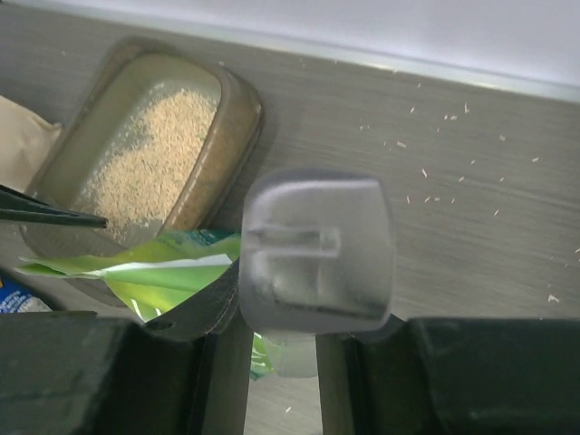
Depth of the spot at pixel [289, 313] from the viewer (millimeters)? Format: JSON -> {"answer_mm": 68}
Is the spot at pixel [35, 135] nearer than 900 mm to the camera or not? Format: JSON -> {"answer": true}
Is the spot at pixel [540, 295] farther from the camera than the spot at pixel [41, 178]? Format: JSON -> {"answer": false}
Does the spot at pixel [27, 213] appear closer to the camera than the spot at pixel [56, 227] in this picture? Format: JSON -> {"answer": true}
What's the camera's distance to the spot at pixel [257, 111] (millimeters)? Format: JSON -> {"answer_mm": 477}
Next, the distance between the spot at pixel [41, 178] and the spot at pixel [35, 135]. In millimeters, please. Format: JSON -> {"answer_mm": 107}
